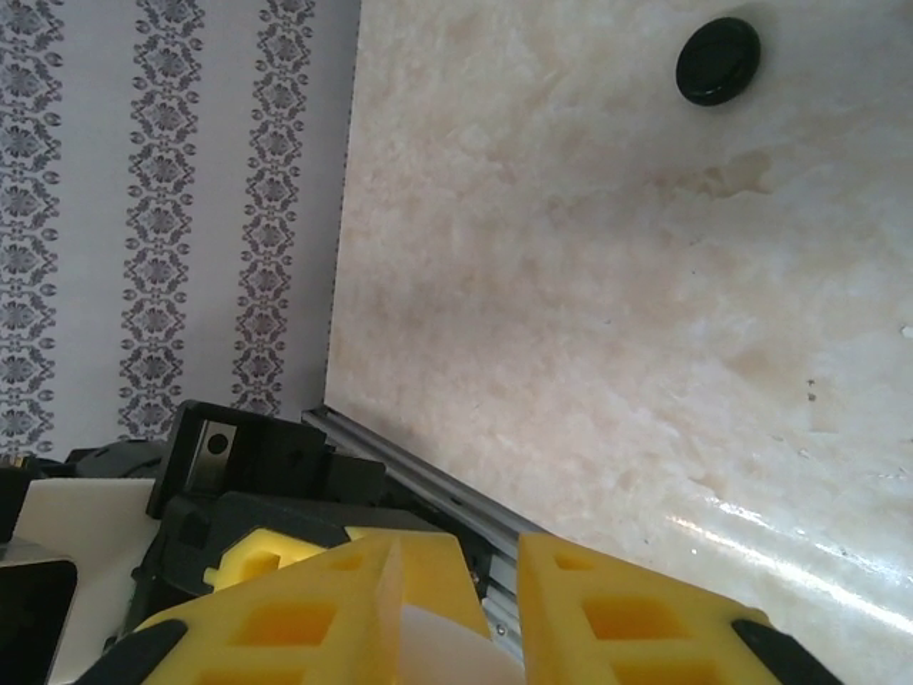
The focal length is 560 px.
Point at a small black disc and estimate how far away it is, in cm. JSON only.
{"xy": [718, 60], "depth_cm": 33.0}
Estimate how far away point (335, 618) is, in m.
0.066
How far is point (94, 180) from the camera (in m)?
0.616
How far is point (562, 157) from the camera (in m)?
0.447
